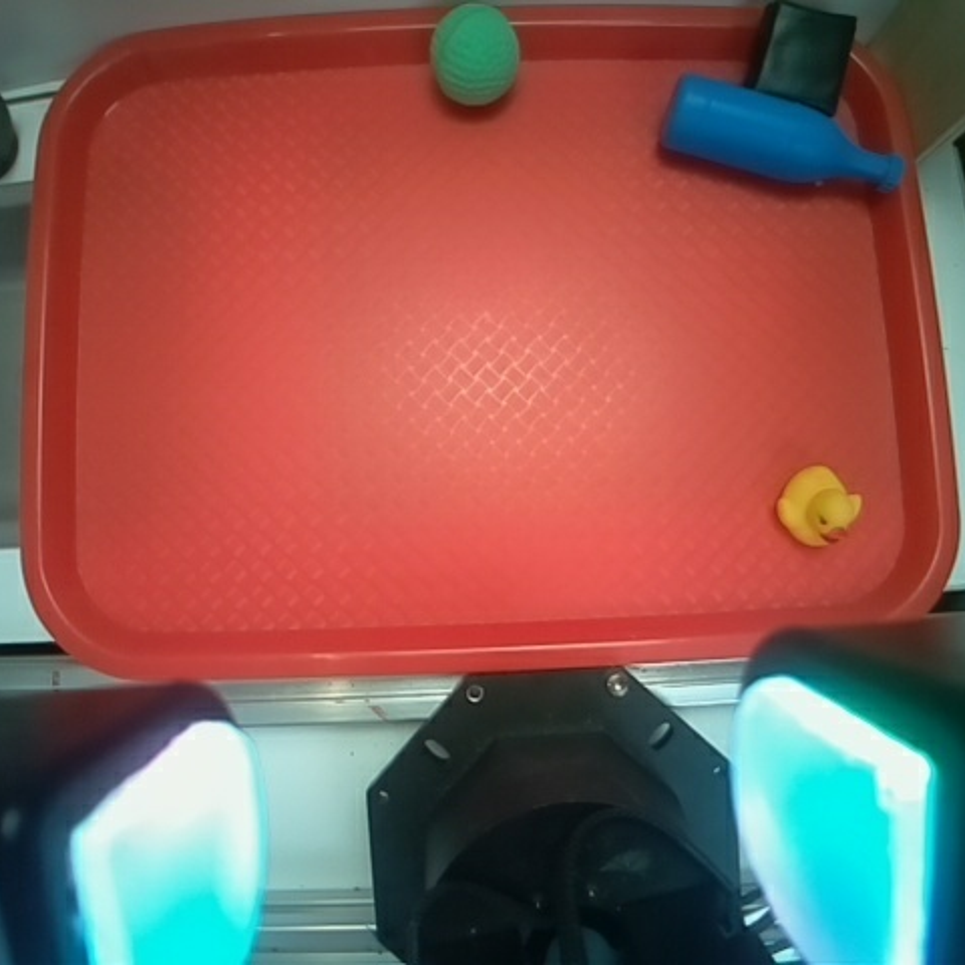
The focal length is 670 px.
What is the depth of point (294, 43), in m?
0.301
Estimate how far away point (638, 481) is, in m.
0.297
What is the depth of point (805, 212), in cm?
30.8
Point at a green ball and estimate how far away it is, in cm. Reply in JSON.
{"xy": [477, 45], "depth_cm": 27.7}
